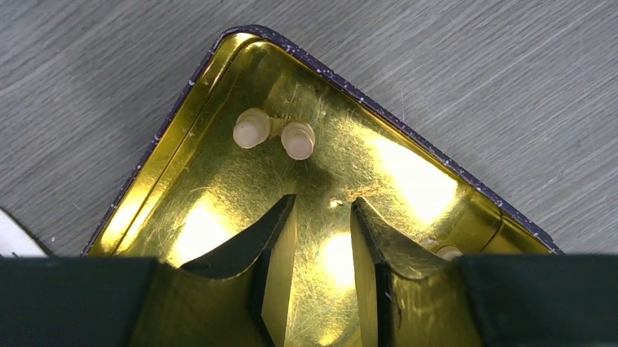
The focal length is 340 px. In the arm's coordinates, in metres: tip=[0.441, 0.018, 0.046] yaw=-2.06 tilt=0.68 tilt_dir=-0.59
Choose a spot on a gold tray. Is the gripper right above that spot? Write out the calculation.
Gold tray: at (204, 186)
Where the gripper would land: (319, 187)
Error right in the image: about -0.058 m
Error up in the image: about 0.002 m
Image right, in the arm's axes = (cos(yaw), sin(yaw)) = (cos(-2.06), sin(-2.06)) = (-0.470, -0.883)
Image up, in the arm's axes = (-sin(yaw), cos(yaw)) = (0.883, -0.470)
Move = error right * image right + error up * image up = -0.058 * (-0.470, -0.883) + 0.002 * (0.883, -0.470) = (0.029, 0.050) m
New position = tip + move = (0.441, 0.018) + (0.029, 0.050) = (0.470, 0.068) m
Length of the move = sqrt(0.029^2 + 0.050^2) = 0.058 m
Lined up (within 0.02 m)? 0.058 >= 0.02, so no
